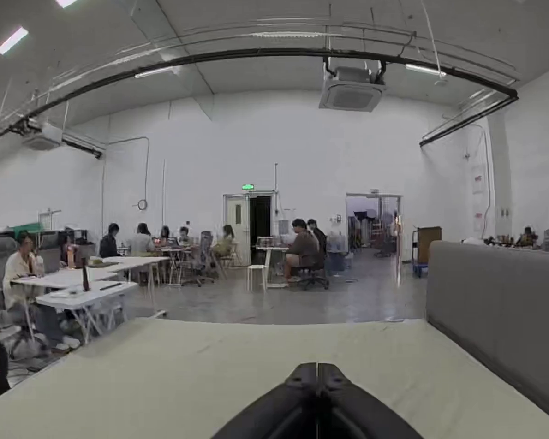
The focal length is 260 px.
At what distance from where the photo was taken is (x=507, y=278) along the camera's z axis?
0.683 meters

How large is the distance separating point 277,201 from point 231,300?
4.005 m

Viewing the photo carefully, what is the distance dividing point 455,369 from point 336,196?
6741 millimetres

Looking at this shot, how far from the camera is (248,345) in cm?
121.6

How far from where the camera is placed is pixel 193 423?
620 mm

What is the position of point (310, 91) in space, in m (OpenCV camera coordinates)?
(0.975, -3.950, 7.494)

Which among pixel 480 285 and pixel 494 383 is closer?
pixel 494 383

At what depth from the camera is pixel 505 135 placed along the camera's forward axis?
5.613 meters

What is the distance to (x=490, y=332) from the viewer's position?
0.740 meters

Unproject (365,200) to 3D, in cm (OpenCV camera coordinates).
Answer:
(270.1, -60.0, 756.0)

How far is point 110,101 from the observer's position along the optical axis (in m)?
7.127

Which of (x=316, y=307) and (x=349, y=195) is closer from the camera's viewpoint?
(x=316, y=307)

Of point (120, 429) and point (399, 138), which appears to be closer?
point (120, 429)

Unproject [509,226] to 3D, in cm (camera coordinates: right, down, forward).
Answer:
(669.1, -2.1, 547.6)

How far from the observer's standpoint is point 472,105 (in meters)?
5.729

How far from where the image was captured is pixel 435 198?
7014 mm

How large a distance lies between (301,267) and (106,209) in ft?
23.523

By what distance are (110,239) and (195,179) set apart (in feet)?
11.240

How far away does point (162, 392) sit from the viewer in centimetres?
77.8

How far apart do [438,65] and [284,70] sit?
4.238m

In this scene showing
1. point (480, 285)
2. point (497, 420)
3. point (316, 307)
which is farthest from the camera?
point (316, 307)

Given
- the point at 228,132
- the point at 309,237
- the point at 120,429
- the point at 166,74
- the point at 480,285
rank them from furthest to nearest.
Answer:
1. the point at 228,132
2. the point at 166,74
3. the point at 309,237
4. the point at 480,285
5. the point at 120,429

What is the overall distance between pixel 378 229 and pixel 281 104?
15.730ft
